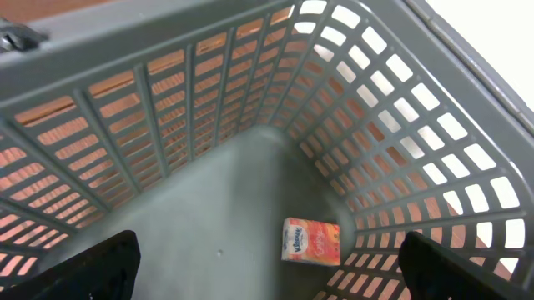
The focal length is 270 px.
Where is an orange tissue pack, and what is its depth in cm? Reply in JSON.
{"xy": [310, 242], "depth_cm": 34.1}
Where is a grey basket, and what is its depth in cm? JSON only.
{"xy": [209, 100], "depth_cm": 25.9}
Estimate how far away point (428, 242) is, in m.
0.081
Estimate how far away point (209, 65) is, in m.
0.213
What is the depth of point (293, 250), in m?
0.333
